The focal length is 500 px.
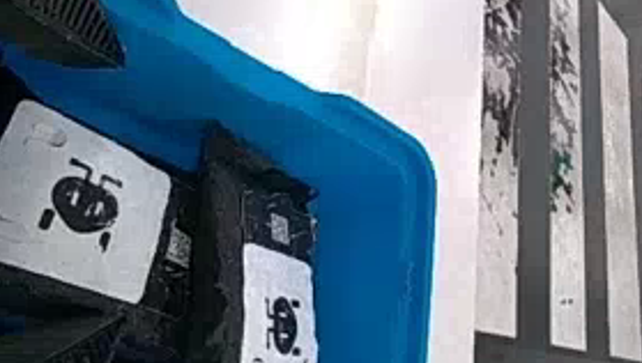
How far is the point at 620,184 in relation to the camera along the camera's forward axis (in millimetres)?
3211

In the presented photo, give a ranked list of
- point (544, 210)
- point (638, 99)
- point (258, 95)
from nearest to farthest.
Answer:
point (258, 95), point (544, 210), point (638, 99)

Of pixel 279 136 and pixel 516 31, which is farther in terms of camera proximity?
pixel 516 31

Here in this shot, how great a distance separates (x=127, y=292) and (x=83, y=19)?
3.93 inches

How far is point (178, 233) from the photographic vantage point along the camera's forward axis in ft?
0.680

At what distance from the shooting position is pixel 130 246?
189 mm

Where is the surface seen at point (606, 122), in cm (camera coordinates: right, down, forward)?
(177.7, -36.7, 318.6)

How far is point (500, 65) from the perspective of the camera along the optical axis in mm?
2249

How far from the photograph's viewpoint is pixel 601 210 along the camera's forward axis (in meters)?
2.909

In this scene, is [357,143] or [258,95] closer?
[258,95]

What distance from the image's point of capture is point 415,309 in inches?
9.80

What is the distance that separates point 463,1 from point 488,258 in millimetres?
1633

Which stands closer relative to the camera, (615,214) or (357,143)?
(357,143)

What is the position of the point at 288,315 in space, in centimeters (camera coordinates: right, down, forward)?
(-1.6, 6.4, 23.6)

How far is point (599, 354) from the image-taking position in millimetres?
2599

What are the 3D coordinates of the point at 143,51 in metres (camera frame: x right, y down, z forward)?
(-0.066, -0.049, 0.184)

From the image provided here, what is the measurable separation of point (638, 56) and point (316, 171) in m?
4.496

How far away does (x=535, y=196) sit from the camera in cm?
232.1

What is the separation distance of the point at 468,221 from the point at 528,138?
2104 mm

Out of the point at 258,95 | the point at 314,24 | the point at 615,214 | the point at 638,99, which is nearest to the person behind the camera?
the point at 258,95

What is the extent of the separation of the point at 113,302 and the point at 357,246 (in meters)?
0.130

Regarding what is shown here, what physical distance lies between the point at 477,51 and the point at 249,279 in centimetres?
36.1

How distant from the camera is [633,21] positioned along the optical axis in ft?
12.955
